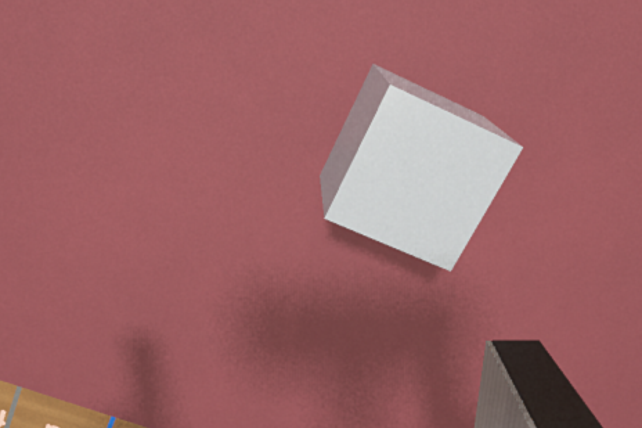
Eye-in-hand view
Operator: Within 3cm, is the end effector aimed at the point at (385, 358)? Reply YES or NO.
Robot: NO
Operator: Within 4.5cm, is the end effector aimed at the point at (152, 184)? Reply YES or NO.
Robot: YES
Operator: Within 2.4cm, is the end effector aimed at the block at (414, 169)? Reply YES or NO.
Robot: NO
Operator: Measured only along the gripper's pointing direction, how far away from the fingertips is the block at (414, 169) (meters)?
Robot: About 0.057m, forward only.
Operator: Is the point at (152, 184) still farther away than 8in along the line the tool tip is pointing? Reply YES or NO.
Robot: NO
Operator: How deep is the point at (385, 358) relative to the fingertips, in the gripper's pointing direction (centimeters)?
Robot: I'd say 9.1cm.
